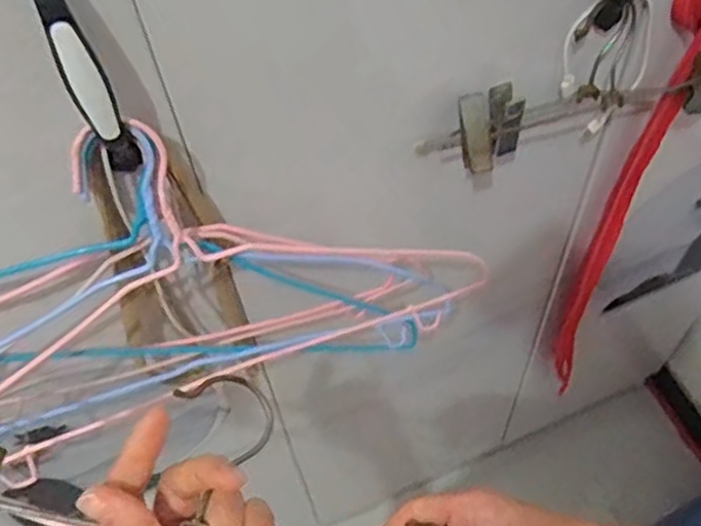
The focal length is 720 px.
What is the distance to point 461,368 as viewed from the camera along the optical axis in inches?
40.86

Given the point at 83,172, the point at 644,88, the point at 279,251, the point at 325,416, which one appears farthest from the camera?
the point at 325,416

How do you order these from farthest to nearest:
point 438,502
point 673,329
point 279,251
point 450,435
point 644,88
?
point 673,329 > point 450,435 > point 644,88 > point 279,251 > point 438,502

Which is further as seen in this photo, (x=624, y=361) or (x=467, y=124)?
(x=624, y=361)

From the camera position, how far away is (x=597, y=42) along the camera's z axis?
1.915 feet

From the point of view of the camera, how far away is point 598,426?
1.48 meters

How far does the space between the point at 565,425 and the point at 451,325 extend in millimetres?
702

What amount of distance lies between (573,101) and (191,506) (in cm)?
45.5

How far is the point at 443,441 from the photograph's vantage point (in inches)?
47.35

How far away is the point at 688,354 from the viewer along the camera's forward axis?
1351 mm

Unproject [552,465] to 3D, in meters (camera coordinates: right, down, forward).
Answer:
(0.433, 0.434, 1.470)

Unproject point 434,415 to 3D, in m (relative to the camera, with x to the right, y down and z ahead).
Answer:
(0.136, 0.246, 1.130)

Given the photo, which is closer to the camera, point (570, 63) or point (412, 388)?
point (570, 63)

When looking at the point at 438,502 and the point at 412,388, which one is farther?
the point at 412,388

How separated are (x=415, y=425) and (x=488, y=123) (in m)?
0.65

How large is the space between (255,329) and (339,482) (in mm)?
575

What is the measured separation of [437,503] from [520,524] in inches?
2.06

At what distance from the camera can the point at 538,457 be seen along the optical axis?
4.806 feet

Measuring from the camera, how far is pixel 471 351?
3.281ft

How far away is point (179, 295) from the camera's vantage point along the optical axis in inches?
24.83

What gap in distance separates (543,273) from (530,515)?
52.1 cm

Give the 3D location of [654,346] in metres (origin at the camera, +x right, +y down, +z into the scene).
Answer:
(0.636, 0.175, 1.434)

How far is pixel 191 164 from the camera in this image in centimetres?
54.1
